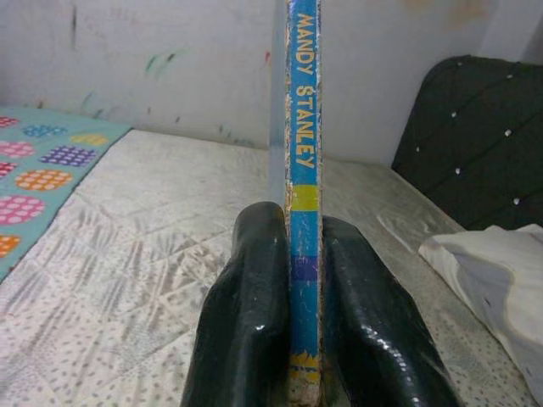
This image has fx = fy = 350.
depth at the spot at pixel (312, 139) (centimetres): 7.7
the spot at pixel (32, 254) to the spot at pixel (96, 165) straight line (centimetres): 45.7
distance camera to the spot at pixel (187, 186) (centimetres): 106.9
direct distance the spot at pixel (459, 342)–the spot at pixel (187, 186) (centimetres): 81.6
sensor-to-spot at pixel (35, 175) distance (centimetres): 93.3
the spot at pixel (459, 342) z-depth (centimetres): 71.3
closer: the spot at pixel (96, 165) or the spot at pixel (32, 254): spot at pixel (32, 254)
